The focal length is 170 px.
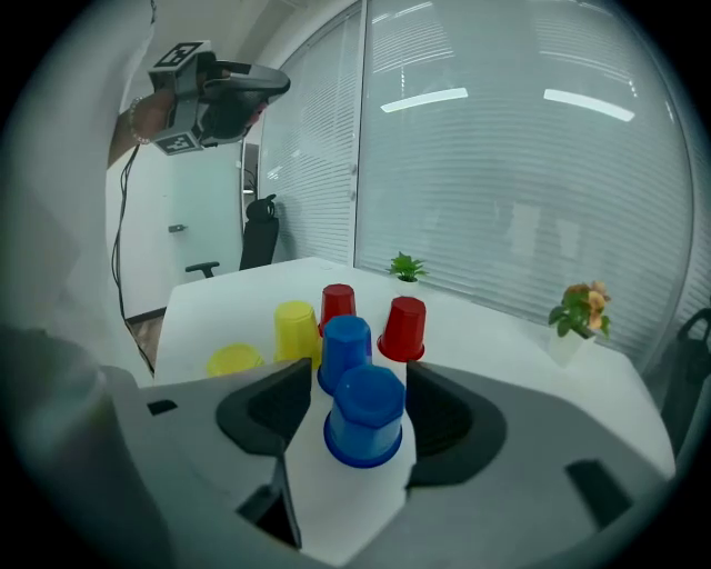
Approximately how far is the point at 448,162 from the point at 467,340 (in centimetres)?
43.8

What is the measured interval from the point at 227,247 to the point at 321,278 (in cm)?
197.4

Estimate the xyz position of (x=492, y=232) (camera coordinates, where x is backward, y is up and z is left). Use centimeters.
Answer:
(-34.0, 12.7, -33.1)

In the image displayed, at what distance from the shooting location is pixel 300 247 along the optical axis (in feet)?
3.034

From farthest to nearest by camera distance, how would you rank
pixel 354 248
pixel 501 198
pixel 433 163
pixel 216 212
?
pixel 216 212 → pixel 354 248 → pixel 433 163 → pixel 501 198

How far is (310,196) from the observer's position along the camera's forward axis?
2.498ft

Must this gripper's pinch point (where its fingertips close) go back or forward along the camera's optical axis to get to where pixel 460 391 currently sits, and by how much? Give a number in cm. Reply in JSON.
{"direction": "back", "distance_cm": 5.2}

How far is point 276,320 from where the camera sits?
18.3 centimetres

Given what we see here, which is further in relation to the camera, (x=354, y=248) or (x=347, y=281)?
(x=354, y=248)

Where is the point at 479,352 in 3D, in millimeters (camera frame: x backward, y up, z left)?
(-223, -109, -193)

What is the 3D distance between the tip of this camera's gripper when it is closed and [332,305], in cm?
13.9

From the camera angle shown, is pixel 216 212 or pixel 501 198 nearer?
pixel 501 198

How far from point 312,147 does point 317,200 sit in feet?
0.916

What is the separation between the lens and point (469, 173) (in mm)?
336

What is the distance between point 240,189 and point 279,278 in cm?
201.7

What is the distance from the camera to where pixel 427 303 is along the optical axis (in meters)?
0.381

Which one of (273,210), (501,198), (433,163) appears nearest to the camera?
(501,198)

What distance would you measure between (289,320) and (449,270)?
43.1 centimetres

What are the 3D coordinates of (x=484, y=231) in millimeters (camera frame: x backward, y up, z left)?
(-353, 132, -316)

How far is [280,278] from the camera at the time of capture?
0.503m

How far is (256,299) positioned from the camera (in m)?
0.367

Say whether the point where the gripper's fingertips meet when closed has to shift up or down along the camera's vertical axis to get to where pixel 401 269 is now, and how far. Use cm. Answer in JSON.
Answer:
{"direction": "up", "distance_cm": 9.0}

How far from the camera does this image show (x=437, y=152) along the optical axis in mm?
370

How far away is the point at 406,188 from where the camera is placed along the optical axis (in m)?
0.460

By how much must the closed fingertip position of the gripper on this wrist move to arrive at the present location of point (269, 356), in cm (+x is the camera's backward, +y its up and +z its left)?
(-10.8, -5.0, 12.0)

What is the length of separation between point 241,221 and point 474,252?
2349mm

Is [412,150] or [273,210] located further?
[273,210]
